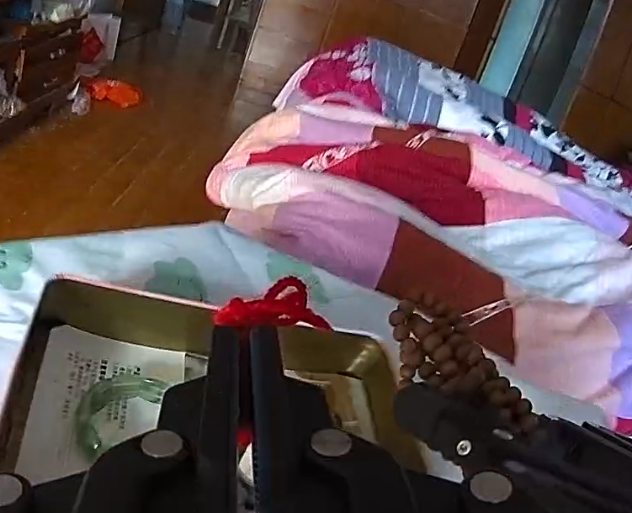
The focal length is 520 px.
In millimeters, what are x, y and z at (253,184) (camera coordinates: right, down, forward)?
(-90, -105, 749)

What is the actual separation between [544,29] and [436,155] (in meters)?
3.172

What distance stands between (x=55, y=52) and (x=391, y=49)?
125.5 centimetres

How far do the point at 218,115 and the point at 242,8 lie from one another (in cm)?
190.8

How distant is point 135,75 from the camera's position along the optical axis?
2.462 metres

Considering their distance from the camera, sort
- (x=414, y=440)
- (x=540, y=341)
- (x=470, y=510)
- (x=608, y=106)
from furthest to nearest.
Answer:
(x=608, y=106)
(x=540, y=341)
(x=414, y=440)
(x=470, y=510)

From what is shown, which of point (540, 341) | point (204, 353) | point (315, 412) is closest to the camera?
point (315, 412)

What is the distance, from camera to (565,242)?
73.4 centimetres

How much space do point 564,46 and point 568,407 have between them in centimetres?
337.3

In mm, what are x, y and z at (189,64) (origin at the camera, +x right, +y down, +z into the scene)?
(-765, -1190, 2988)

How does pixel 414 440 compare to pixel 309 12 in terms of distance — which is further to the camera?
pixel 309 12

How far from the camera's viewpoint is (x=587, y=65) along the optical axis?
2.645 metres

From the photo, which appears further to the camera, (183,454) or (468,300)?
(468,300)

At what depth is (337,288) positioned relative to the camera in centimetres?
40.8

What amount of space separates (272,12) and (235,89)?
0.520m

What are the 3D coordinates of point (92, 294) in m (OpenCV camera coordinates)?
(-0.117, 0.022, 0.256)

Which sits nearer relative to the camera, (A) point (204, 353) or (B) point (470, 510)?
(B) point (470, 510)

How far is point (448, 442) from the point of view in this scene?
16.1cm

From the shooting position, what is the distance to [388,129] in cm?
92.5

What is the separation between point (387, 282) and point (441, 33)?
2643mm

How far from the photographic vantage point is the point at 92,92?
6.611 feet

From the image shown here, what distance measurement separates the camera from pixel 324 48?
112.94 inches

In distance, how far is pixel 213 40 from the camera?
375.8 centimetres
